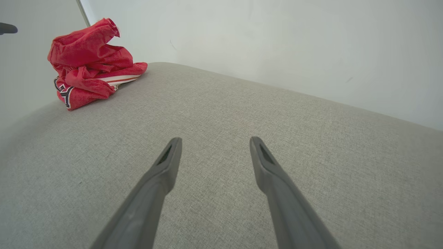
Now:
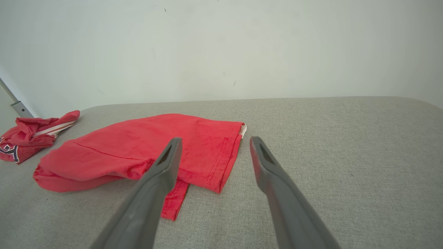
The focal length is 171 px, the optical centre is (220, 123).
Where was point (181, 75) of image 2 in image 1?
[276, 49]
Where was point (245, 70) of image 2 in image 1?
[380, 66]
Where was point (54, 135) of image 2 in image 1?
[114, 87]
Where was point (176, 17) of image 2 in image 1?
out of view
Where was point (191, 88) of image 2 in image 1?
[282, 69]
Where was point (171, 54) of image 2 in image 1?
[275, 16]
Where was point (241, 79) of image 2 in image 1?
[366, 77]
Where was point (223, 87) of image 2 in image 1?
[329, 81]
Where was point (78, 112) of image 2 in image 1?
[145, 65]
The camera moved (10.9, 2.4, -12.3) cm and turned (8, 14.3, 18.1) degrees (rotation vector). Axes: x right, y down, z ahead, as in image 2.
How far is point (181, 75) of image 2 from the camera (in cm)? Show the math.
Match in image 1: (276, 49)
Lens distortion: small
Corrected for the turn = (276, 49) rotated by (-8, -14.3, -18.1) degrees = (211, 71)
Parallax in x = 211 - 181 = 30 px
Pixels from centre = 211 - 220 = -9 px
Depth = (focal length × move right - pixels from centre × move ahead) / parallax = (171 × 10.9 - (-9) × (-12.3)) / 30 = (1863.9 - 110.7) / 30 = 1753.2 / 30 = 58.4 cm
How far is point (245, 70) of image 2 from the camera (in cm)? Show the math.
Match in image 1: (380, 66)
Lens distortion: too large to triangulate
Estimated depth ≈ 53.7 cm
